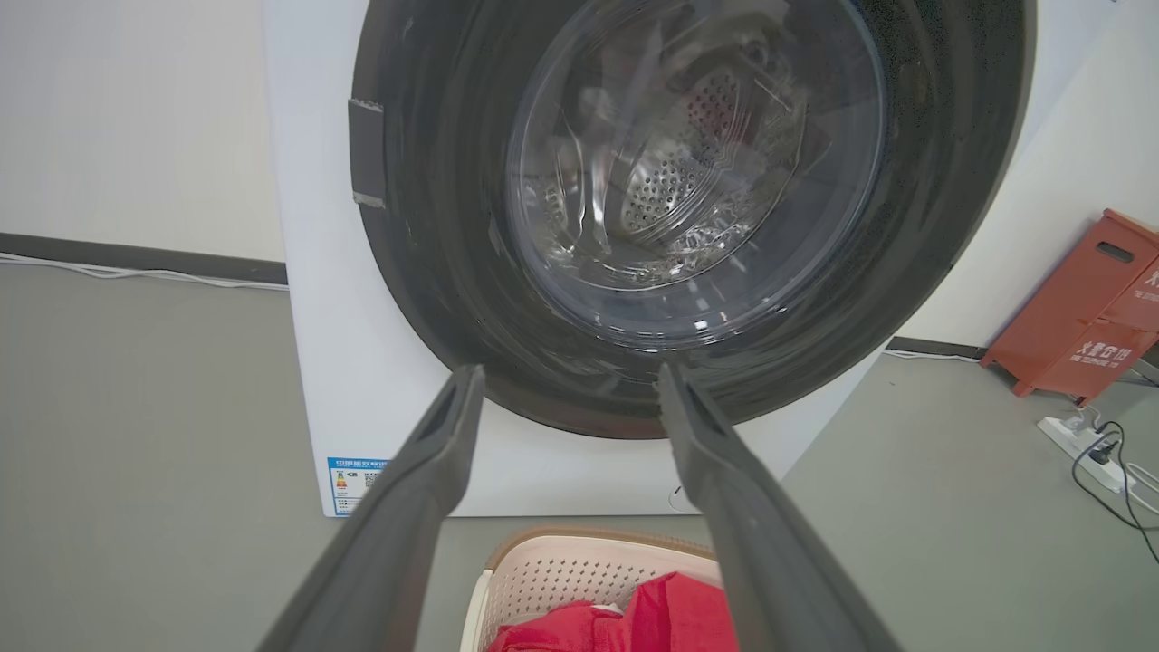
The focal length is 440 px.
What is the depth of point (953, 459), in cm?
84.0
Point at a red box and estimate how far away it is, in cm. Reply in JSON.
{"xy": [1056, 347], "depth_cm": 101.2}
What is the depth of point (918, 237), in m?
0.365
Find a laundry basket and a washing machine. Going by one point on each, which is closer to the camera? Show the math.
Laundry basket: pixel (557, 567), depth ≈ 44.2 cm
Washing machine: pixel (609, 186), depth ≈ 36.9 cm
Comparison: 36.9 < 44.2
Closer: washing machine
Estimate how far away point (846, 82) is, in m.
0.320
